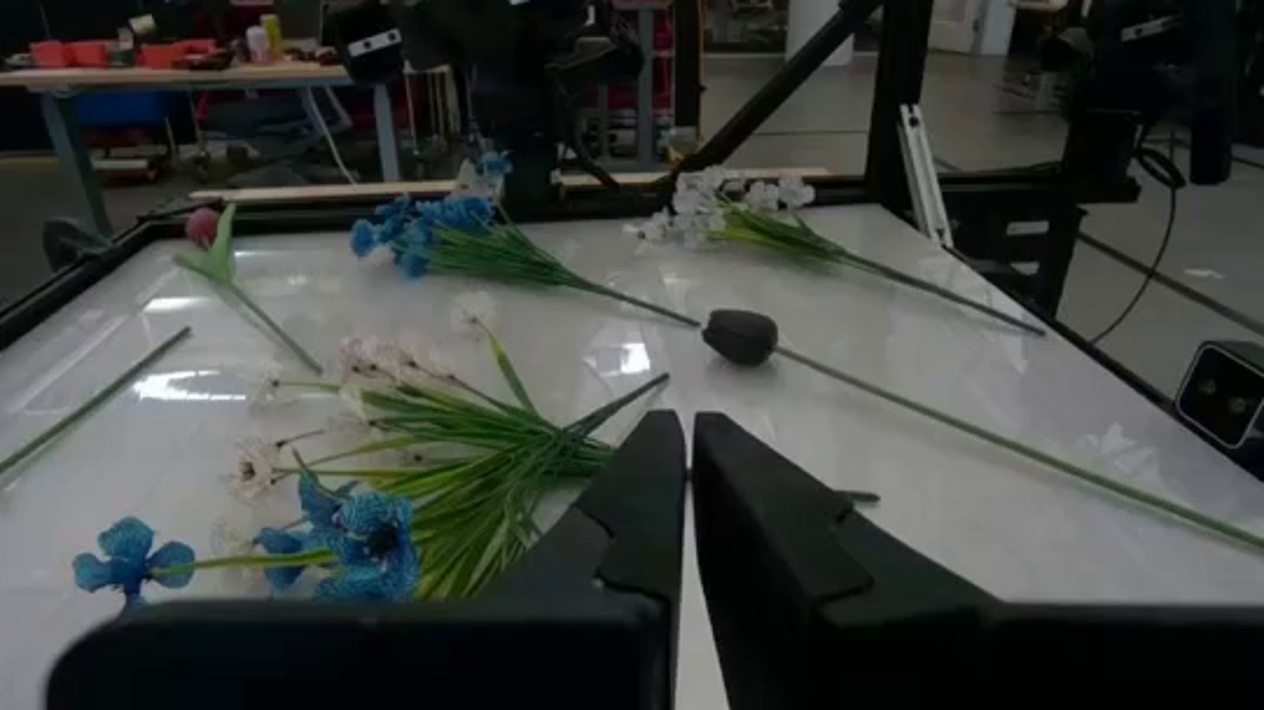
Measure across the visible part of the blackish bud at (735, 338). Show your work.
Actual span ≈ 4.5 cm
Edges: (704, 338), (776, 338)
Apparent span = 776 - 704 = 72 px
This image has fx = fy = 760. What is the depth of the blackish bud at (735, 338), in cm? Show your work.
Distance = focal length × actual span / apparent span = 760 × 4.5 / 72 = 47.5 cm
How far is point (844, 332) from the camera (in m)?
0.52
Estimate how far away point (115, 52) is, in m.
2.71
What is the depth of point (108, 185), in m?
4.14
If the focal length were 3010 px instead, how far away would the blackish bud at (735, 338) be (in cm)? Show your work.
Distance = focal length × actual span / apparent span = 3010 × 4.5 / 72 = 188.1 cm
